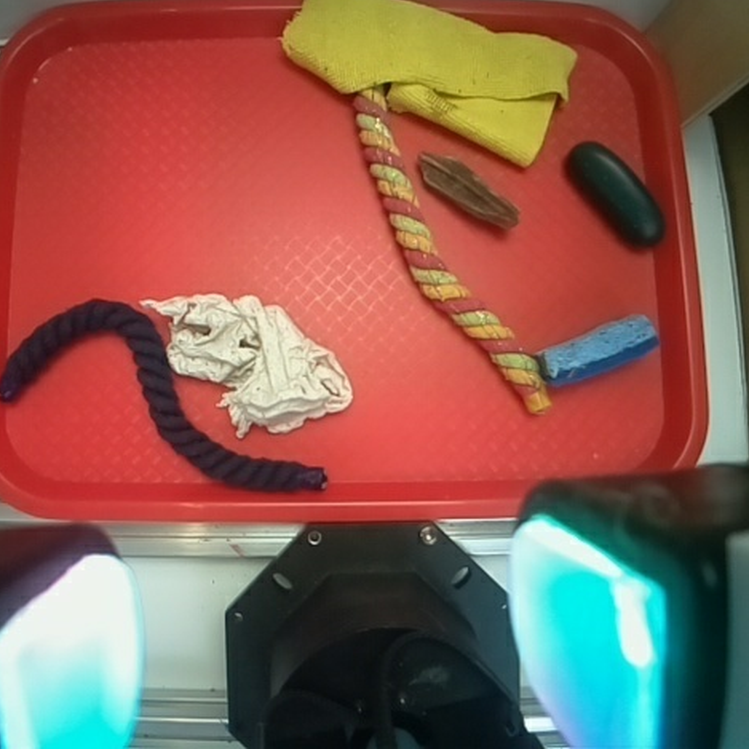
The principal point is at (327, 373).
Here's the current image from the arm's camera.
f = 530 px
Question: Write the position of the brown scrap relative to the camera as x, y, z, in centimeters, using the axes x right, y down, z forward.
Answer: 7.7, -9.9, 28.5

